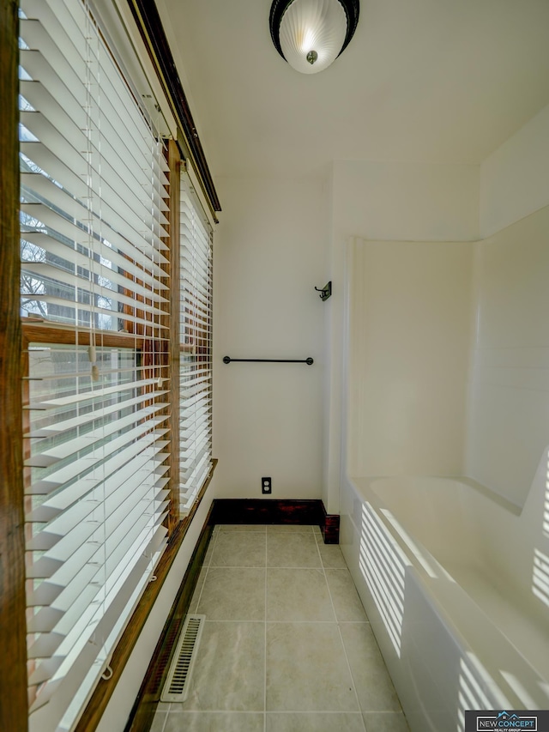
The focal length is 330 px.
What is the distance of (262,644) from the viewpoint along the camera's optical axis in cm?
135

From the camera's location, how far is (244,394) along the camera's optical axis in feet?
7.61

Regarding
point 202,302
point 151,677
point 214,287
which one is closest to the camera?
point 151,677

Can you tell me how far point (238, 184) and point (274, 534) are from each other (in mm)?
2379

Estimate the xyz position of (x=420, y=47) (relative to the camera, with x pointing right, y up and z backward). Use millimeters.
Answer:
(570, 1239, -1280)

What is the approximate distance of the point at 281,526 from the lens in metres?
2.28

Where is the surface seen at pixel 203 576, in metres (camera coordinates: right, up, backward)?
(-0.38, -1.12, -1.75)

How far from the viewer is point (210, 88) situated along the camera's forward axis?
1.51 meters

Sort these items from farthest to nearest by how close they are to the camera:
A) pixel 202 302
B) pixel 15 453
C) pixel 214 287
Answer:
pixel 214 287
pixel 202 302
pixel 15 453

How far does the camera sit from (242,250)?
2277 millimetres

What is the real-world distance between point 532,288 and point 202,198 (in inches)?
67.5

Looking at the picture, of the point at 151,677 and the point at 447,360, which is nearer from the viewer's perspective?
the point at 151,677

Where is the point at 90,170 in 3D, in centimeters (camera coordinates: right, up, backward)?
(-38, 40, -68)

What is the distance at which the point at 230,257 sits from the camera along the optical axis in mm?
2275

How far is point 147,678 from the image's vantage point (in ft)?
3.31

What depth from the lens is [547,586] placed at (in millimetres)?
1286

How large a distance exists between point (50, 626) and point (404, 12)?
1.95 metres

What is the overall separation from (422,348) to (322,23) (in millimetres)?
1597

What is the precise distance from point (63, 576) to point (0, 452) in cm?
31

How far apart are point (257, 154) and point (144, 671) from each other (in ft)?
8.01

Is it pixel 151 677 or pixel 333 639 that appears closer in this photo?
pixel 151 677

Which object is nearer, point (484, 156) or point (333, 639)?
point (333, 639)

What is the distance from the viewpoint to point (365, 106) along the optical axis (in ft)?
5.24
